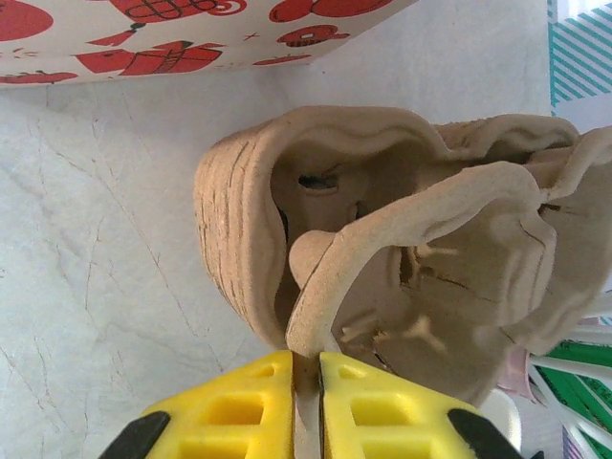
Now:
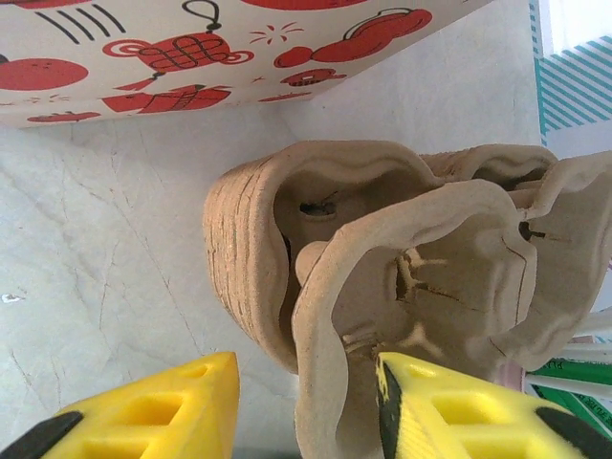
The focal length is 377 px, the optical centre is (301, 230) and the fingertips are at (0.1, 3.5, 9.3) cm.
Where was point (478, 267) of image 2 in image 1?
[492, 255]
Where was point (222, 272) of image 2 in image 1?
[214, 249]
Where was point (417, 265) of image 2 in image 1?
[424, 253]
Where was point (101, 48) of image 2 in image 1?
out of view
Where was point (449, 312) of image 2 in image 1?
[457, 300]
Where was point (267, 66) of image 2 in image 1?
[261, 19]
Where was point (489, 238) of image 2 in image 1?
[505, 222]
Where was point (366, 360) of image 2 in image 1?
[368, 352]
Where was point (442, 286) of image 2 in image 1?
[450, 272]
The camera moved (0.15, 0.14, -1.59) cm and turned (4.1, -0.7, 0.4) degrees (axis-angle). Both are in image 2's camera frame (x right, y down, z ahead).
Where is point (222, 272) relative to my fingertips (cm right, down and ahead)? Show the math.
Match in image 1: (214, 249)
Lens distortion: small
Without the rotation = (214, 249) rotated by (-4.1, 0.7, -0.4) degrees = (219, 277)
Parallax in y = 277 - 272 = 5 px, too small to triangulate
Depth ≈ 20.4 cm
Right of the camera = (x - centre x) × depth / focal length = (222 - 301) × 20.4 / 377 = -4.3 cm
Down from the camera = (y - centre y) × depth / focal length = (272 - 230) × 20.4 / 377 = 2.3 cm
Offset = (right, down, depth) - fingertips = (-4.3, 2.3, 20.4) - (0.1, 3.5, 9.3) = (-4.4, -1.2, 11.1) cm
Between the fingers? no
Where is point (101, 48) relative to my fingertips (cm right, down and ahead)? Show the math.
Match in image 1: out of view, so can't triangulate
Depth ≈ 13.4 cm
Right of the camera ≈ -7.2 cm
Down from the camera ≈ -6.6 cm
Offset = (right, down, depth) - fingertips = (-7.2, -6.6, 13.4) - (0.1, 3.5, 9.3) = (-7.3, -10.1, 4.1) cm
Between the fingers? no
